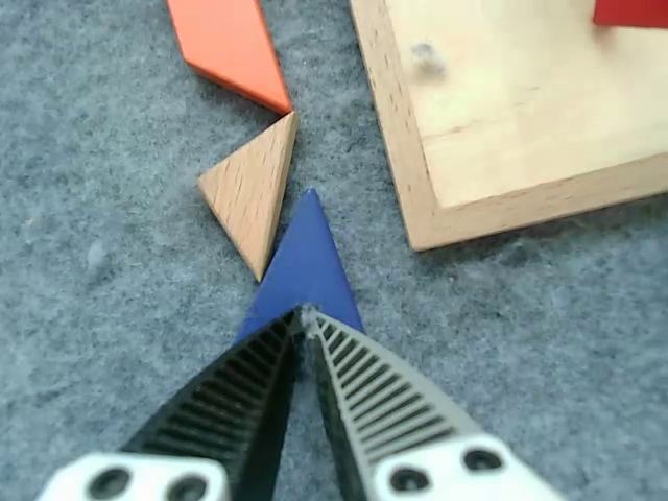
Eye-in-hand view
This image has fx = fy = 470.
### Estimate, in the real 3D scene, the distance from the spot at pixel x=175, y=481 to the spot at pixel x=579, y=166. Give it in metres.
~0.120 metres.

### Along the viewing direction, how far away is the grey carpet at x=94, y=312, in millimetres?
~144 millimetres.

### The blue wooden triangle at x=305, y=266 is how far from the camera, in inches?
~5.0 inches.

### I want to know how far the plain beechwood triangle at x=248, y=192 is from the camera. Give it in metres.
~0.131 metres.

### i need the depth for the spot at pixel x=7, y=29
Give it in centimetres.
~15.4 centimetres.

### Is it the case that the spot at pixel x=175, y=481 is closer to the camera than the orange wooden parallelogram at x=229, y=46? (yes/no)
Yes.

